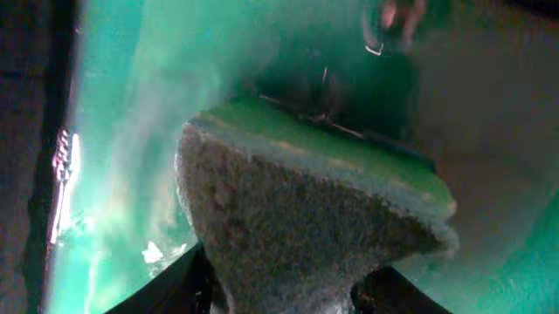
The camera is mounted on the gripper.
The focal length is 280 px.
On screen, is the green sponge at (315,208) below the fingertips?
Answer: nope
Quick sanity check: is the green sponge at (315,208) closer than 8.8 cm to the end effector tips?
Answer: yep
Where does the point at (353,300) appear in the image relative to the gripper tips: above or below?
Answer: below
